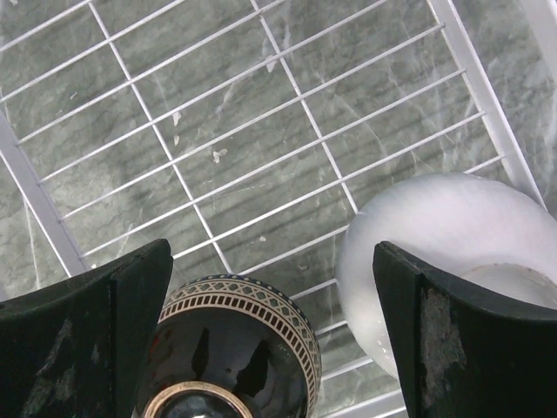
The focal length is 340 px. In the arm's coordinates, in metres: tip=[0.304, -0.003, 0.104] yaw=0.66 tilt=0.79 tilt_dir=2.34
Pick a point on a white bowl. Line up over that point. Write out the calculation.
White bowl: pixel (435, 235)
Spot straight below the gripper: (295, 216)
Error right in the picture ≈ 0.072 m
Error up in the picture ≈ 0.002 m
Picture right, in the arm's axes = (cos(yaw), sin(yaw)) = (cos(0.66), sin(0.66)) = (0.790, 0.613)
Picture up, in the arm's axes = (-sin(yaw), cos(yaw)) = (-0.613, 0.790)
Move = error right * picture right + error up * picture up = 0.072 * (0.790, 0.613) + 0.002 * (-0.613, 0.790) = (0.056, 0.046) m
Target = tip + move = (0.304, -0.003) + (0.056, 0.046) = (0.360, 0.043) m
Distance to move = sqrt(0.056^2 + 0.046^2) = 0.072 m
Lined up already (within 0.02 m)? 0.072 >= 0.02, so no
